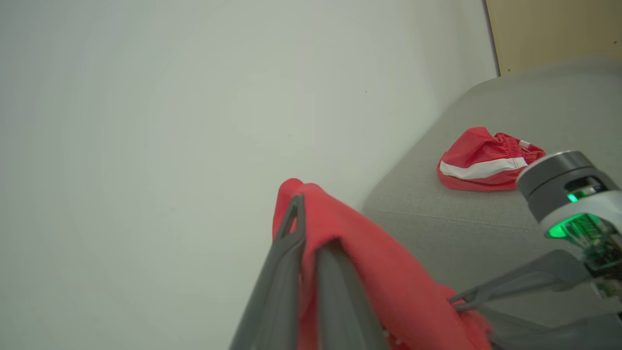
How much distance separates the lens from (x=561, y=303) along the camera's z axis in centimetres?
37.1

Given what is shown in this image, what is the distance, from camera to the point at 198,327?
18.63 inches

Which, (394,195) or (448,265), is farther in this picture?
(394,195)

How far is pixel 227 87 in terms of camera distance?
1.650 feet

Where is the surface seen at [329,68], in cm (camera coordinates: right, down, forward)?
(5.4, -28.1, 66.9)

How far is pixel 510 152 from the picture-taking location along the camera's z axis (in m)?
0.43

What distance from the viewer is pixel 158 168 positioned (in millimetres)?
434

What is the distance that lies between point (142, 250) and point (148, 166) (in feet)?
0.50

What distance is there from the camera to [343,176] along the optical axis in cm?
71.3

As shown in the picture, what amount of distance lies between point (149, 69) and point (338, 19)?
51.9cm

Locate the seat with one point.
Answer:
[428,213]

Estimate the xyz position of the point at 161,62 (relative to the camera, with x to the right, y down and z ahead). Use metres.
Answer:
(-0.273, -0.194, 0.425)

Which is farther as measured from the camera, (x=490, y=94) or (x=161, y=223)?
(x=490, y=94)

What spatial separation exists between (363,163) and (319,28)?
1.353 ft

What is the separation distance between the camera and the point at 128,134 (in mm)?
404

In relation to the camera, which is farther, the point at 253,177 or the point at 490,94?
the point at 490,94

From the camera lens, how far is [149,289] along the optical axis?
0.42m

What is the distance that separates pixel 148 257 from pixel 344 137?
0.55m

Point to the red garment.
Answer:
(378, 272)
